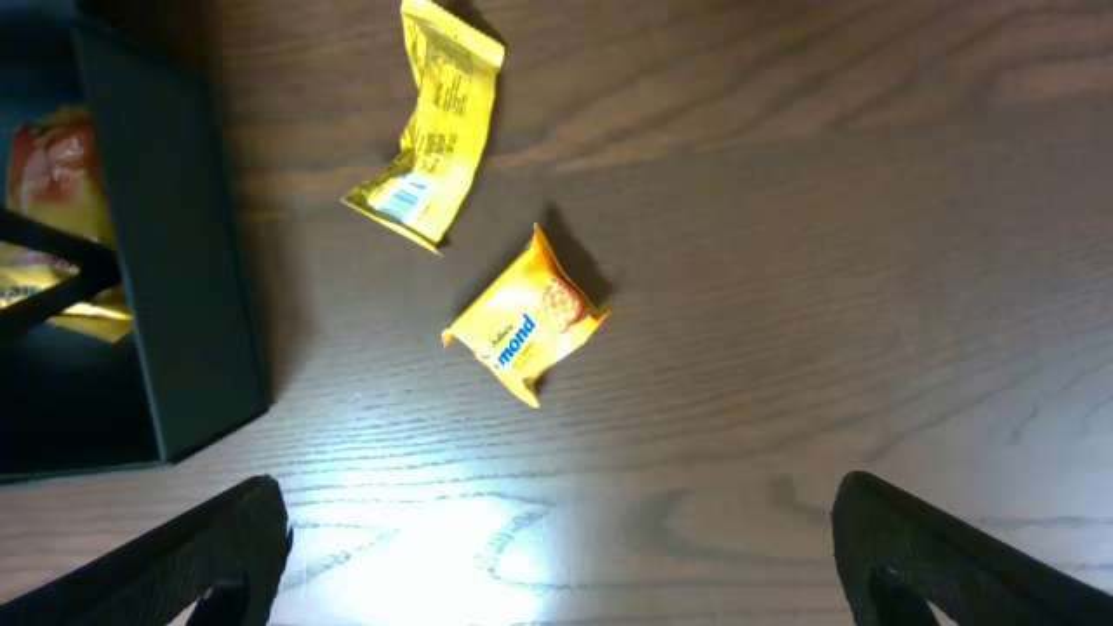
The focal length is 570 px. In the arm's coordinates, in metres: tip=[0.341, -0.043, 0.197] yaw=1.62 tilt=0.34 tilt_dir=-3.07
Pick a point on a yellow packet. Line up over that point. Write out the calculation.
Yellow packet: at (531, 320)
Going straight down, the gripper lands at: (555, 349)
Offset right in the picture ≈ -0.011 m
Offset up in the picture ≈ 0.015 m
Picture right, in the arm's axes = (cos(yaw), sin(yaw)) = (cos(1.62), sin(1.62)) = (-0.049, 0.999)
Picture up, in the arm's axes = (-sin(yaw), cos(yaw)) = (-0.999, -0.049)
Move = offset right · picture right + offset up · picture up = -0.011 · (-0.049, 0.999) + 0.015 · (-0.999, -0.049) = (-0.014, -0.012) m
Target = tip + move = (0.341, -0.043) + (-0.014, -0.012) = (0.327, -0.055) m
Length of the move = √((-0.014)² + (-0.012)²) = 0.018 m
Lined up to begin with (within 0.02 m)? 0.018 < 0.02, so yes
